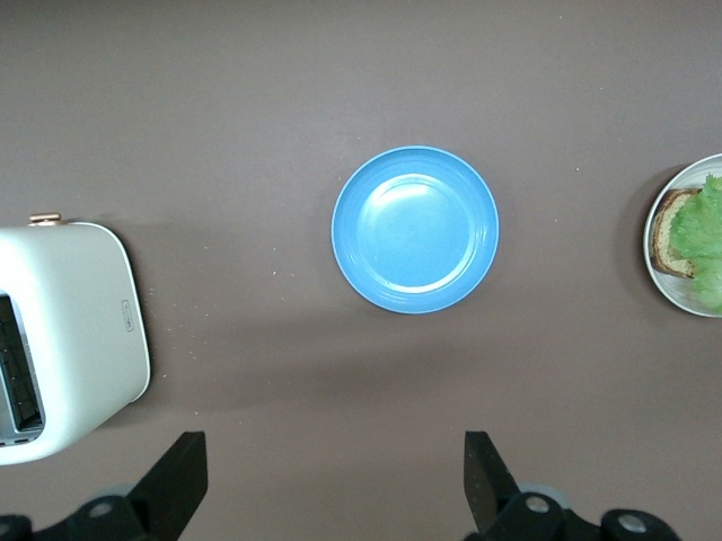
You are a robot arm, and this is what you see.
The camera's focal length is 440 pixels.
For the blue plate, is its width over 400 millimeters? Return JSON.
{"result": false}
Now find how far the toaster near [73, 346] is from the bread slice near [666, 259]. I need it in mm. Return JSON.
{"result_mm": 661}
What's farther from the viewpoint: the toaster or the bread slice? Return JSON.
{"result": "bread slice"}
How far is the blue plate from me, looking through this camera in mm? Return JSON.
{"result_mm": 533}
